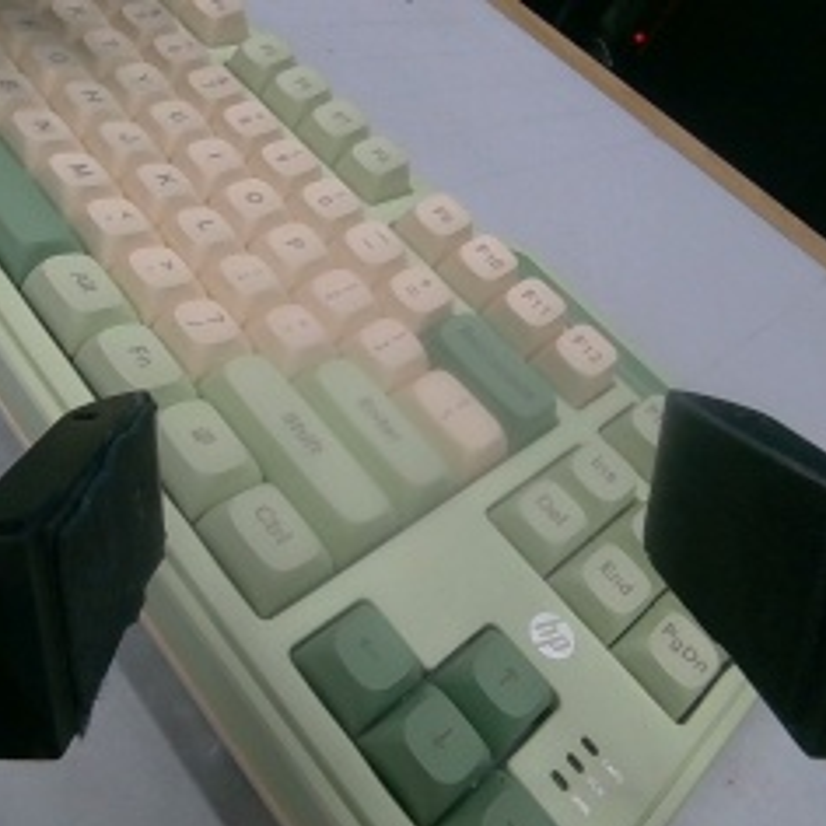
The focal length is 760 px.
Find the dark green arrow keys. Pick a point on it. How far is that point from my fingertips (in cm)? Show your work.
Where the fingertips would meet: pixel (405, 464), depth ~ 11.2 cm
Dark green arrow keys: pixel (428, 687), depth ~ 13.7 cm
Forward = object depth - fingertip depth = 13.7 - 11.2 = 2.5 cm
Right of the fingertips ~ 0.6 cm
Down from the fingertips ~ 4.2 cm
Distance = sqrt(forward**2 + right**2 + down**2) = sqrt(2.5**2 + 0.6**2 + 4.2**2) = 4.9 cm
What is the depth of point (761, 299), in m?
0.34
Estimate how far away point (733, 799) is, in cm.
17.5
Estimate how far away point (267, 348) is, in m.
0.18
